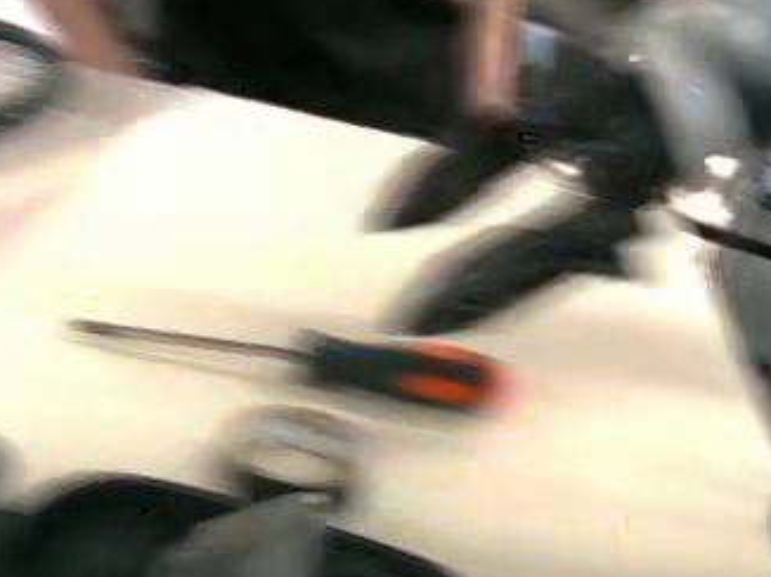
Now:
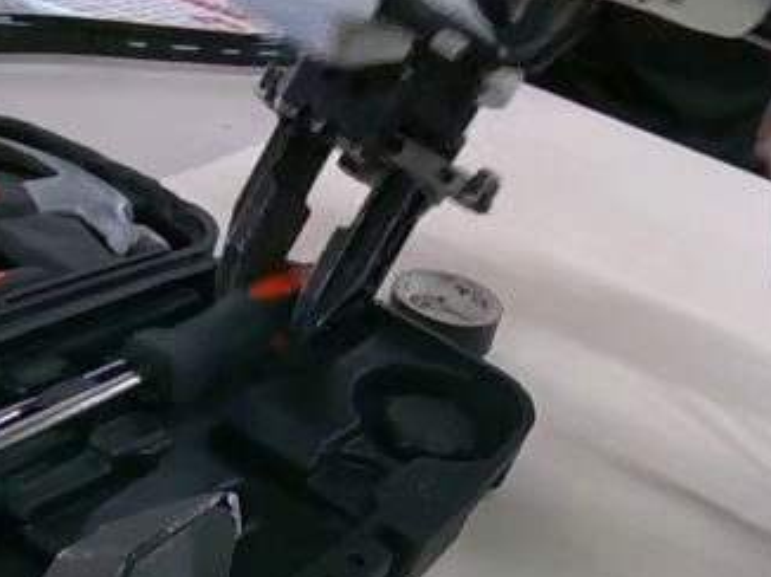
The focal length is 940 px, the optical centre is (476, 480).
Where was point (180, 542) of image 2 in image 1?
on the gripper
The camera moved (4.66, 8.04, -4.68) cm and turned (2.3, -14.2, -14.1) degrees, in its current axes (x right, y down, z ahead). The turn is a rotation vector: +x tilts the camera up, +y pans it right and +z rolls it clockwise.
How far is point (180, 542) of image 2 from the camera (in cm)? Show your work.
Match in image 1: it moves with the camera, so can't triangulate
Estimated depth ≈ 8.7 cm
